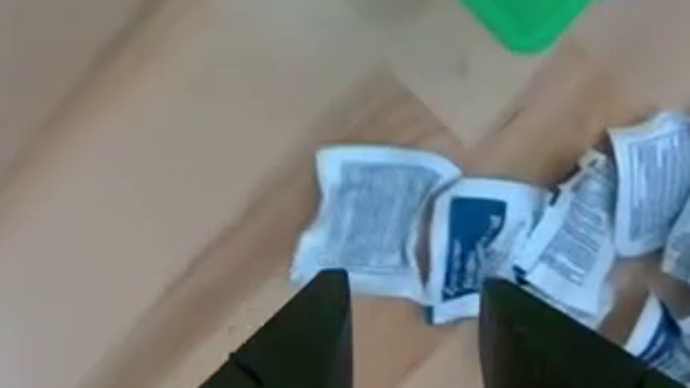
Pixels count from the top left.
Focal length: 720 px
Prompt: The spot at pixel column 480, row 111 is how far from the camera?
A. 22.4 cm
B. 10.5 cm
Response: A

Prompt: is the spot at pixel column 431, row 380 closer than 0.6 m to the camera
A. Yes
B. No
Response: A

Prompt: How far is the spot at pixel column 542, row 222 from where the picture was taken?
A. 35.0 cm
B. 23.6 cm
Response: B

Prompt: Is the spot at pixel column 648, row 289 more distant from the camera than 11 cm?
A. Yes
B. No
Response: A

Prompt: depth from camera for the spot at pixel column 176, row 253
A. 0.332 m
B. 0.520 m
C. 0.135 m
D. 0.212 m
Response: D

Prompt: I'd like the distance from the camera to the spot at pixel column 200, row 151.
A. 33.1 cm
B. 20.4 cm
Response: B

